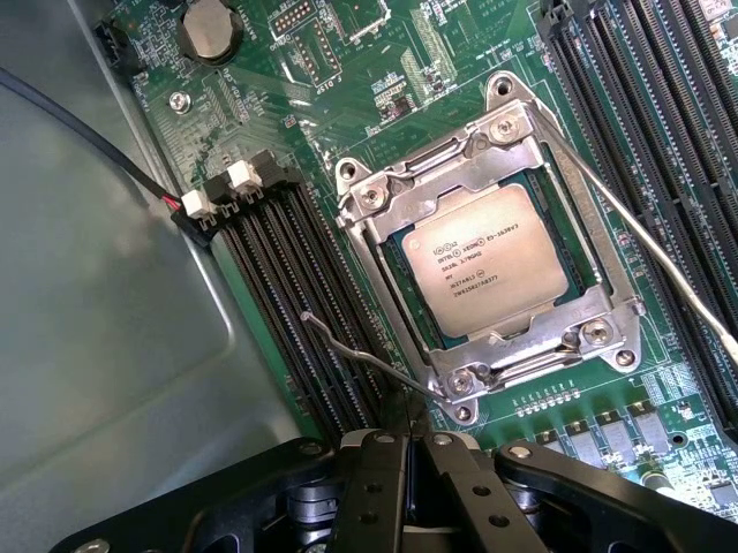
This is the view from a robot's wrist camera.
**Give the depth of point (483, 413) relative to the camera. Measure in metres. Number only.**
0.159

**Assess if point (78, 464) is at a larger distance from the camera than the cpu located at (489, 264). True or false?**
false

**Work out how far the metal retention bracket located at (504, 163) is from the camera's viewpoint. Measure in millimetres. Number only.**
138

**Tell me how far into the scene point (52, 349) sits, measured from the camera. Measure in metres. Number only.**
0.106

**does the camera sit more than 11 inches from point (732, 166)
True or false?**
false

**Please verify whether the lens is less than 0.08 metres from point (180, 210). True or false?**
false

